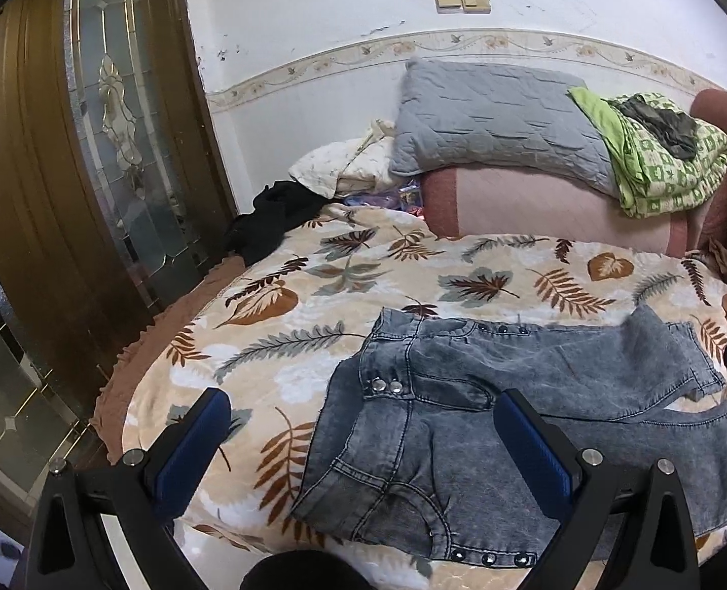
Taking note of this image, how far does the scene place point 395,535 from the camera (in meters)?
0.217

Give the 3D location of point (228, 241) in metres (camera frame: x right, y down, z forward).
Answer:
(-0.372, -0.150, 0.793)

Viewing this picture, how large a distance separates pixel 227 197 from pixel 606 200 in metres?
1.378

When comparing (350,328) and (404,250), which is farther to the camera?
(404,250)

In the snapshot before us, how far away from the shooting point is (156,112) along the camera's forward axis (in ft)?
2.672

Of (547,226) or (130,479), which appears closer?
(130,479)

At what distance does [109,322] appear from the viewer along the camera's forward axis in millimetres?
771

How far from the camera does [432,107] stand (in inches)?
27.05

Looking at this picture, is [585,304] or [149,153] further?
[149,153]

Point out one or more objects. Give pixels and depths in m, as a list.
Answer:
- leaf-print bedspread (361,277): 0.628 m
- denim pants (463,451): 0.271 m

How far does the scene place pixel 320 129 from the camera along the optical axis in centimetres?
103.2

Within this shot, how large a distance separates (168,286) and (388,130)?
95.7 cm

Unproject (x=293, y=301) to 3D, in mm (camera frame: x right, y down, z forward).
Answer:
(-132, 12, 576)

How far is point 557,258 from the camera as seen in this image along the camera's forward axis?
23.36 inches

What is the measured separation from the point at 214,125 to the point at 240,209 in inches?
16.12

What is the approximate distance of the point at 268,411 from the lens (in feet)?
1.245

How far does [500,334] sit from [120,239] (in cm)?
111.1

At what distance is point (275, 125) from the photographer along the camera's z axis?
1080mm
